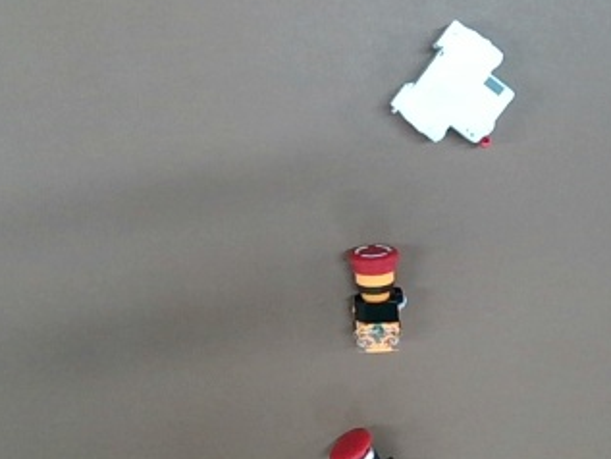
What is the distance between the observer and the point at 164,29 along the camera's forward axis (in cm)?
55.3

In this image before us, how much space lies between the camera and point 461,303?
1.903 ft

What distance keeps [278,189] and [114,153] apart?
0.13 m

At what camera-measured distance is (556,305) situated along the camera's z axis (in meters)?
0.58

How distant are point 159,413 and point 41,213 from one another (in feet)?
0.61

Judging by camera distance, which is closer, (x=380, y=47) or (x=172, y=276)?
(x=380, y=47)

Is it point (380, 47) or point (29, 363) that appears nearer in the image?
point (380, 47)

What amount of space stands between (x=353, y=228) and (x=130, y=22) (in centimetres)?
22.7

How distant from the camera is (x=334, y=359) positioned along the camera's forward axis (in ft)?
1.95

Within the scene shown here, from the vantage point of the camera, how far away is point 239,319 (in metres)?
0.59

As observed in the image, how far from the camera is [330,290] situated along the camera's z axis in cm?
58.4

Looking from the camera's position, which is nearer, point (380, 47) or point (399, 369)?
point (380, 47)

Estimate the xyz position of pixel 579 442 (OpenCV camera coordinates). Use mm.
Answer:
(222, 172, 597)

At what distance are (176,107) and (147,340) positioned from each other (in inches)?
7.33

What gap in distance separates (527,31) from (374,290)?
22.0cm

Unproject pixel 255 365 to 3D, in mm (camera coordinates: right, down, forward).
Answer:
(-40, 108, 599)

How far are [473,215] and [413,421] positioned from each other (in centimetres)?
17.4

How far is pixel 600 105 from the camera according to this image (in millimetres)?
545

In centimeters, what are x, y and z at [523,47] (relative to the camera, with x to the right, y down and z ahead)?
(16.0, -13.4, 54.1)

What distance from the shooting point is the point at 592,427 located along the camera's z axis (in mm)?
593

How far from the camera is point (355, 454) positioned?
0.58 meters
